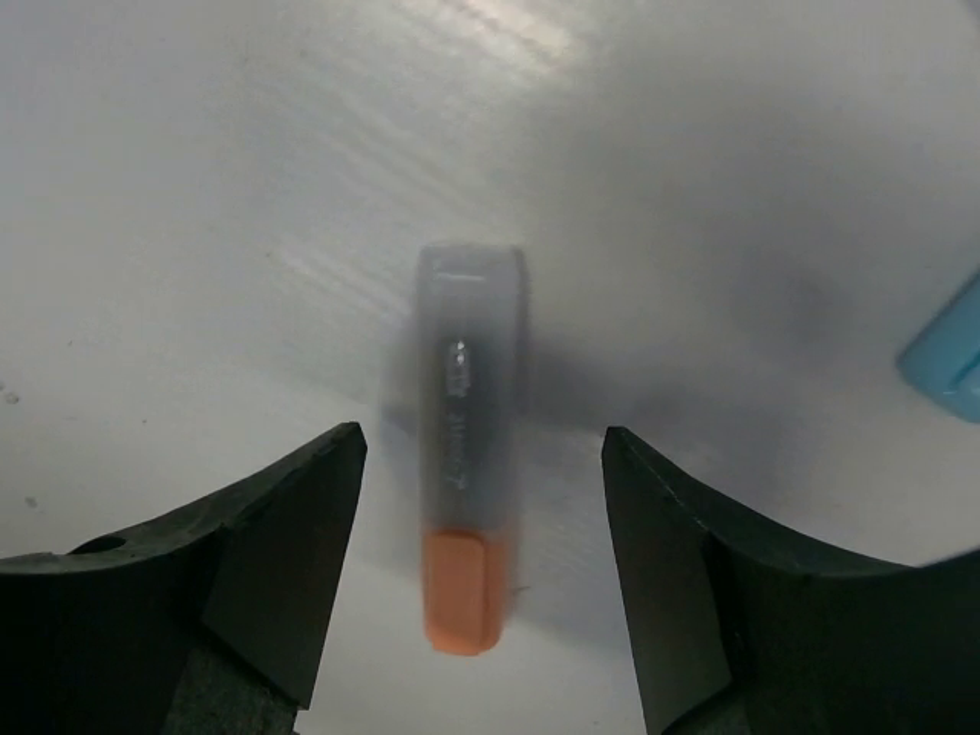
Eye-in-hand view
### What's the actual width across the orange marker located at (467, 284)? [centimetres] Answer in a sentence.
The real width of the orange marker located at (467, 284) is roughly 2.4 centimetres.

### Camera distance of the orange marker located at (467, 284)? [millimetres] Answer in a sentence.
From where the picture was taken, the orange marker located at (467, 284) is about 143 millimetres away.

